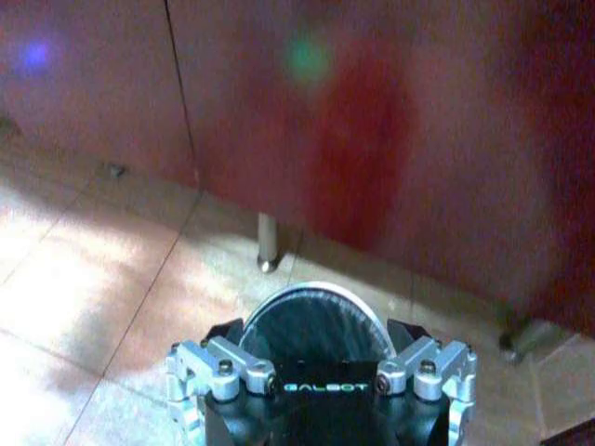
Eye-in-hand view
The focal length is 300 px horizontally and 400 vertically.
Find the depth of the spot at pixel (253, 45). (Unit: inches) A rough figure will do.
16 in
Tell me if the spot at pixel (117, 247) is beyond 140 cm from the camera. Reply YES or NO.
NO
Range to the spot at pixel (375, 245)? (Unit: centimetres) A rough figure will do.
55 cm
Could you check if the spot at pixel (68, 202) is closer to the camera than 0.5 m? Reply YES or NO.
NO
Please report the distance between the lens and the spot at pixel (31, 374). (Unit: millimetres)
589 mm
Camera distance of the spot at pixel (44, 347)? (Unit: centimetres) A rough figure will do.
62 cm
